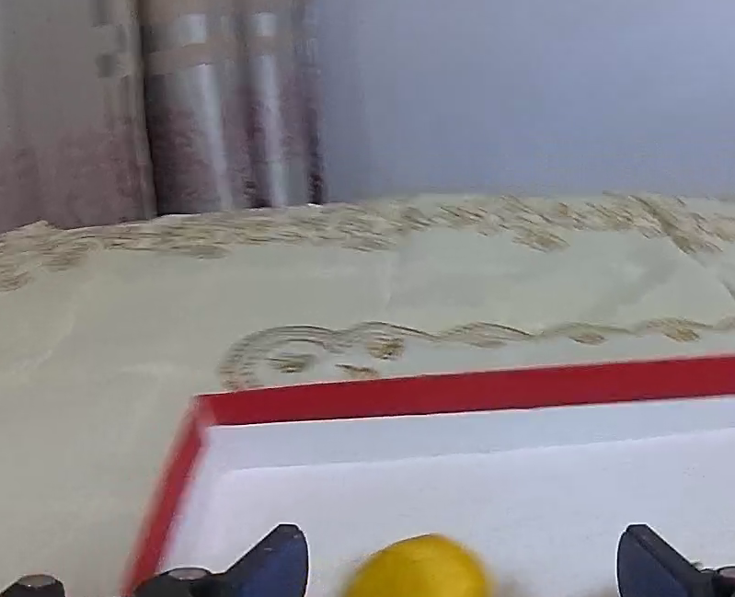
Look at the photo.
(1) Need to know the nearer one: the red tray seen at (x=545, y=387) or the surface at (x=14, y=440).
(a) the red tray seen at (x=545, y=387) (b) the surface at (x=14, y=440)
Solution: a
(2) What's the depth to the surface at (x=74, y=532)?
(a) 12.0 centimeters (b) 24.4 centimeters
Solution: b
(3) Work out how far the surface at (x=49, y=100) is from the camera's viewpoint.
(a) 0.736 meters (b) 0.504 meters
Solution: a
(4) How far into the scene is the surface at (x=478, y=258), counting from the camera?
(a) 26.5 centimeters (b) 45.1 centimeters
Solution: b
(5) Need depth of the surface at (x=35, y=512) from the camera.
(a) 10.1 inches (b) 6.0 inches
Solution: a
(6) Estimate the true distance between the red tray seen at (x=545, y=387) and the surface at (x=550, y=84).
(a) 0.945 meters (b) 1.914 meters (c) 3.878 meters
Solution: a
